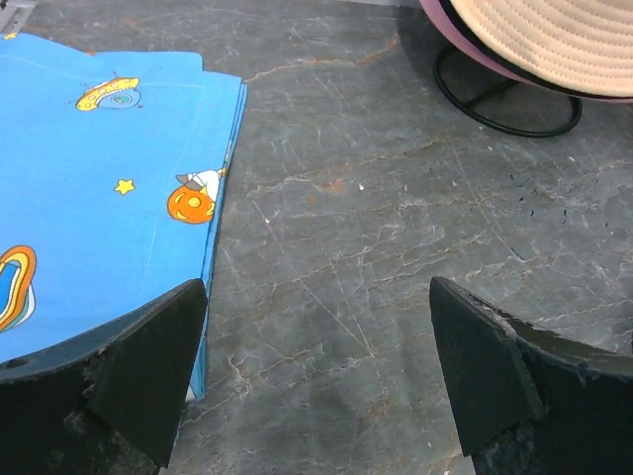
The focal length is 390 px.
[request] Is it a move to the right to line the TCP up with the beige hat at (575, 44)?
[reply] Yes.
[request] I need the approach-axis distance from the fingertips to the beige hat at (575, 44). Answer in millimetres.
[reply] 171 millimetres.
